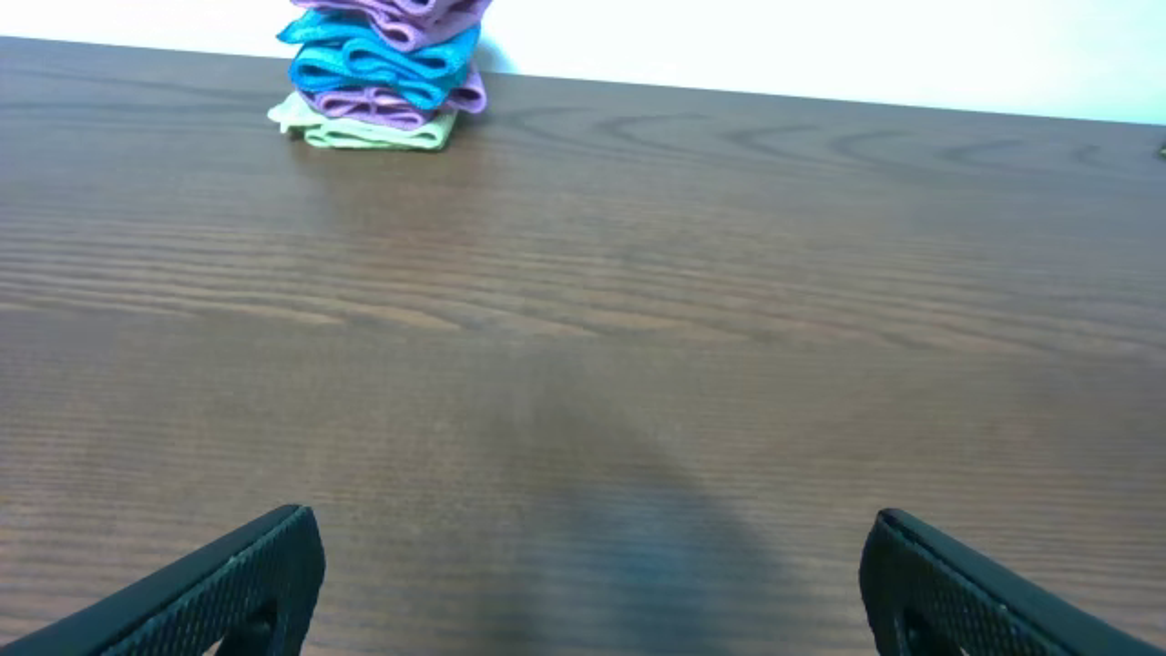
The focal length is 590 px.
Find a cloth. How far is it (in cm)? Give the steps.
Pixel: (330, 133)
Endpoints: (268, 114), (447, 136)
Size in the image = sqrt((447 - 268)^2 + (136 - 114)^2) = 180 px
Actual size: about 13.8 cm
Depth = focal length * actual size / size in the image = 590 * 13.8 / 180 = 45.2 cm
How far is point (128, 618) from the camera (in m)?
0.06
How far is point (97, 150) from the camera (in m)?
0.42
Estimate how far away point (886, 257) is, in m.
0.40
